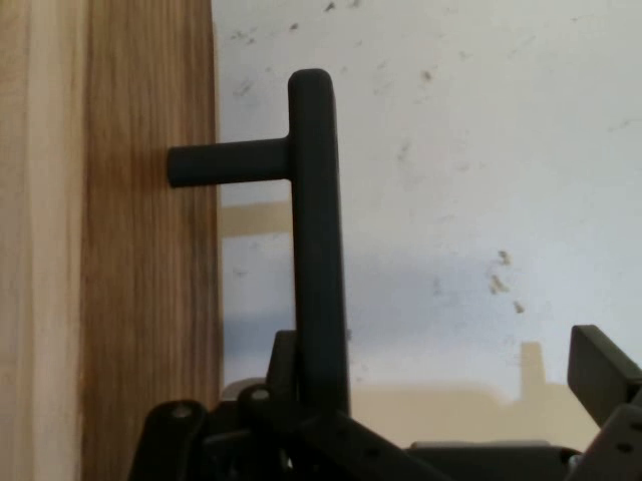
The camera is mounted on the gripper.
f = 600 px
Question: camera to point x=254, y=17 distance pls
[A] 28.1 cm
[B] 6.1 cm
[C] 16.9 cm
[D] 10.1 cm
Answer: [A]

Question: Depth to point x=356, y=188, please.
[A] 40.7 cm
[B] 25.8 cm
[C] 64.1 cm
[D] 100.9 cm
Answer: [B]

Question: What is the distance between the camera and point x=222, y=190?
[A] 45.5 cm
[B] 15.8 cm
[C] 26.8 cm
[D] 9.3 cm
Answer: [C]

